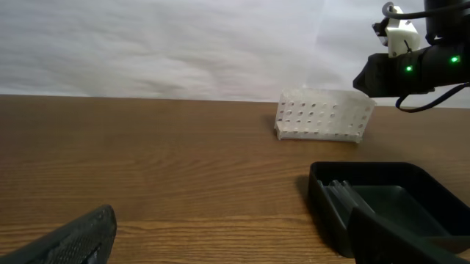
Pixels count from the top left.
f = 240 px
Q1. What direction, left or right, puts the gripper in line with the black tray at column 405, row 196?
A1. right

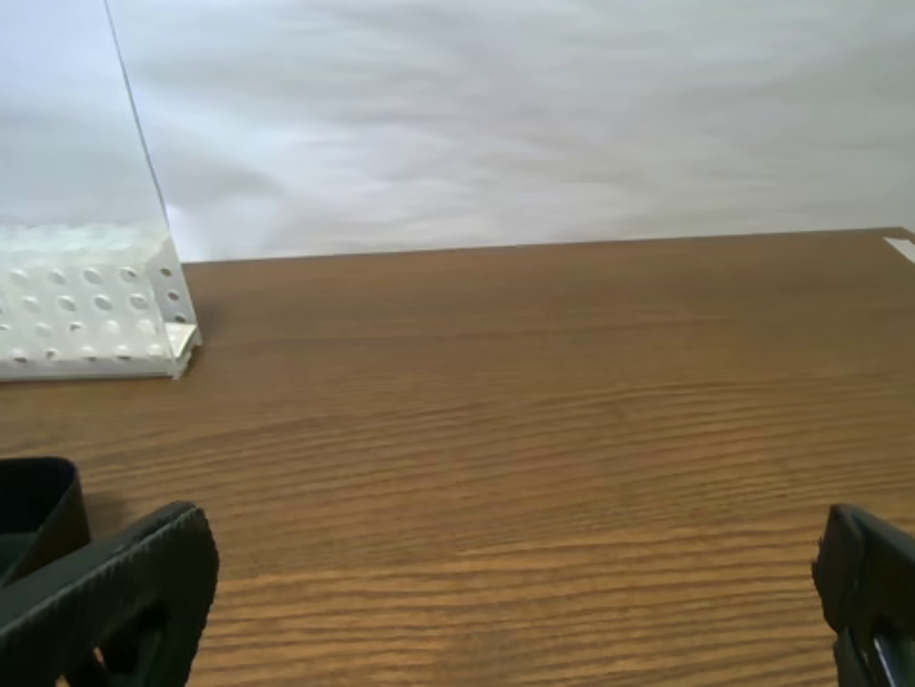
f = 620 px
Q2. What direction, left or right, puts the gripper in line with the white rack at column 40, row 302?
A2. left

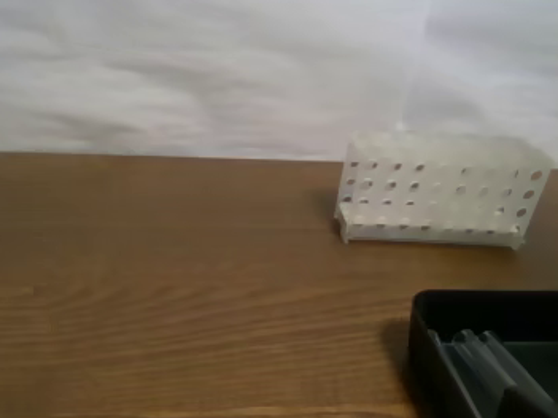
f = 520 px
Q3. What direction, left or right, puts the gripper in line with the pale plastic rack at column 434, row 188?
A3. right

